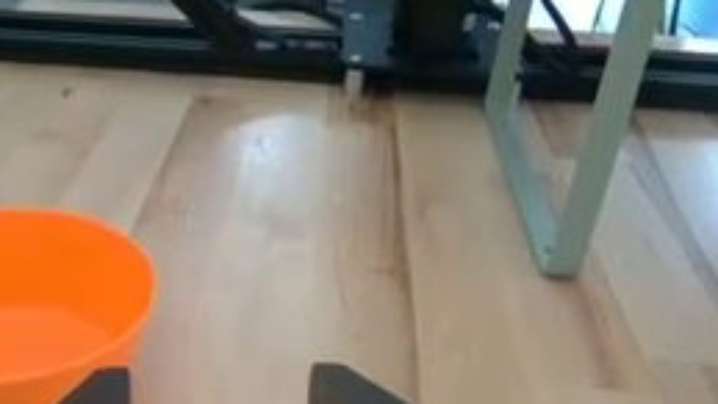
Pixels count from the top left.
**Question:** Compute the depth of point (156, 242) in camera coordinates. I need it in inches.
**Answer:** 17.4 inches

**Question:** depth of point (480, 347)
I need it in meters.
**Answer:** 0.397 meters

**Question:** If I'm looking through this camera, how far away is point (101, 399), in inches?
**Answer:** 3.5 inches

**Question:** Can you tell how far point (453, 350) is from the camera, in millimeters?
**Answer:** 393 millimeters

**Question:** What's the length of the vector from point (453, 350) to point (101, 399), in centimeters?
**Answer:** 31.3 centimeters

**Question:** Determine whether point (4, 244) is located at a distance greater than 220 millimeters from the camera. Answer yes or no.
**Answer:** yes

